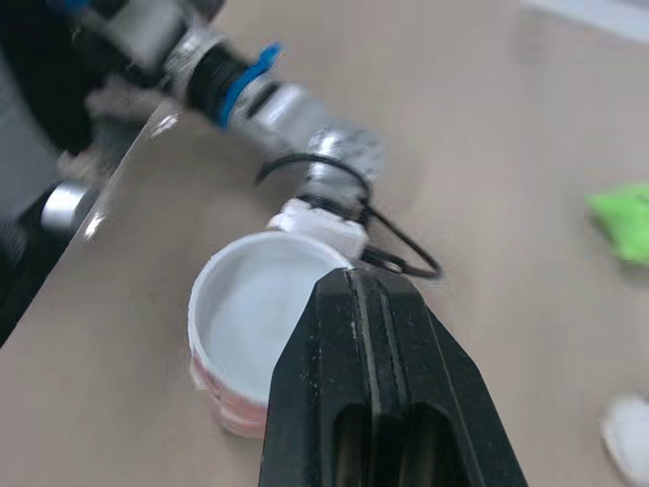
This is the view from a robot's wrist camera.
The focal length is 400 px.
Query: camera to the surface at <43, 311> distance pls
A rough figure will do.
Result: 27 centimetres.
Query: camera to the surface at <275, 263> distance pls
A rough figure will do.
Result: 16 centimetres.
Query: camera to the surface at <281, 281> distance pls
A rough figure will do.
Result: 16 centimetres.
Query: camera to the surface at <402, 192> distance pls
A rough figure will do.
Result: 37 centimetres.
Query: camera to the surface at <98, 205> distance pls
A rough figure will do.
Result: 32 centimetres.
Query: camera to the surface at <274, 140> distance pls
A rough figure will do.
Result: 30 centimetres.
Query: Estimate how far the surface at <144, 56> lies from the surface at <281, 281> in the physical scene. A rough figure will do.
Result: 22 centimetres.
